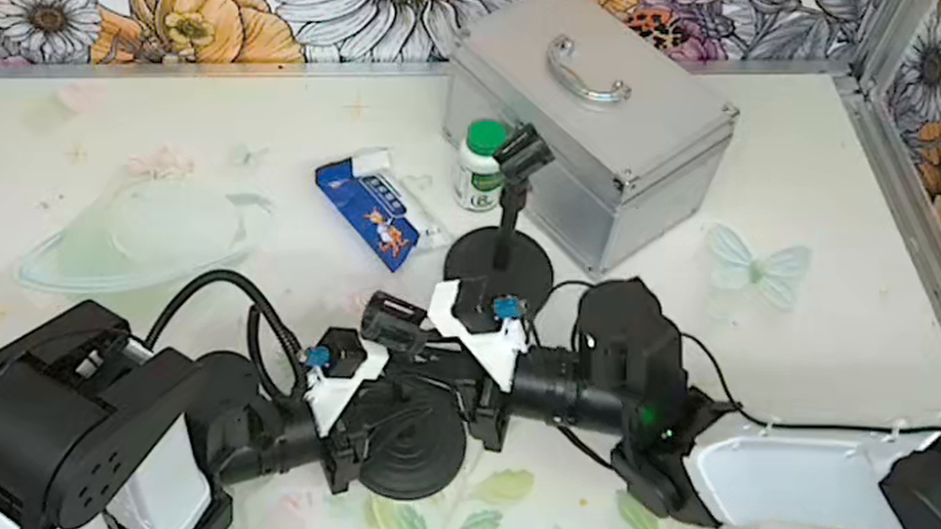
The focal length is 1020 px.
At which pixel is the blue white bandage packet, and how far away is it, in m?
(364, 186), 1.079 m
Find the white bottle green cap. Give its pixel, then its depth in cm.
(477, 184), 107.2 cm
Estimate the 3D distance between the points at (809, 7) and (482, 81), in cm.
45.5
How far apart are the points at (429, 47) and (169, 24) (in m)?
0.318
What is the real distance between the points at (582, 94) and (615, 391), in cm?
36.9
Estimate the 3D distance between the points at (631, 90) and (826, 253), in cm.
29.3
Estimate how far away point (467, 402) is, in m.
0.780
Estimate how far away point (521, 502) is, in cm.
90.1
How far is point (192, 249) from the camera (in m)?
1.077
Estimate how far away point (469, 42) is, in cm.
104.5
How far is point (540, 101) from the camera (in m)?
0.997
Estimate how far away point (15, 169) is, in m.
1.149
